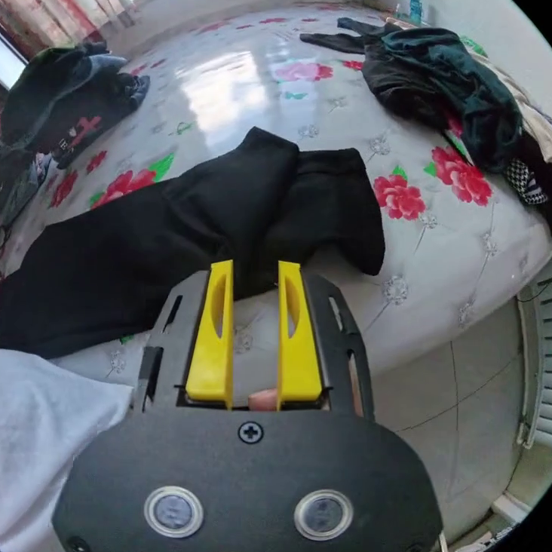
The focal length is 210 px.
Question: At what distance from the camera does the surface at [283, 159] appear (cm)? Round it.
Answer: 29 centimetres

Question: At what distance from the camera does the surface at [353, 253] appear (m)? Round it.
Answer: 0.26 metres

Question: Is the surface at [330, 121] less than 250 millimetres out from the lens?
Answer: No

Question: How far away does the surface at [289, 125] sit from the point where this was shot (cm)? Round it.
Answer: 37 centimetres

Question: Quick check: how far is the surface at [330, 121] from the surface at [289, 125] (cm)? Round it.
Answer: 8 centimetres

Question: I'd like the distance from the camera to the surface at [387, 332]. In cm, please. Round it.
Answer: 25 centimetres

